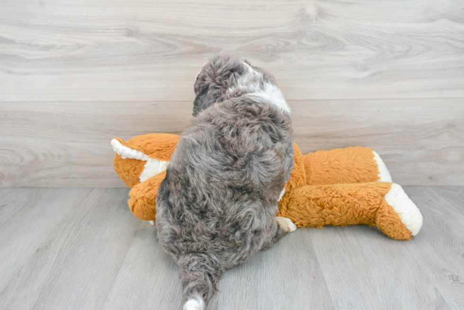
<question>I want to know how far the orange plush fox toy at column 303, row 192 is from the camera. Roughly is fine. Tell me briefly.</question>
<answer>About 72 cm.</answer>
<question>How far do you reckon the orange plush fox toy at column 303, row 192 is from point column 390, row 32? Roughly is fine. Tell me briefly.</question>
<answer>Best guess: 36 cm.</answer>
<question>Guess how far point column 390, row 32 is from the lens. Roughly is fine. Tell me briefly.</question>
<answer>I'd say 78 cm.</answer>
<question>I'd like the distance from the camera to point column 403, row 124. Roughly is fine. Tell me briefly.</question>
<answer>I'd say 83 cm.</answer>
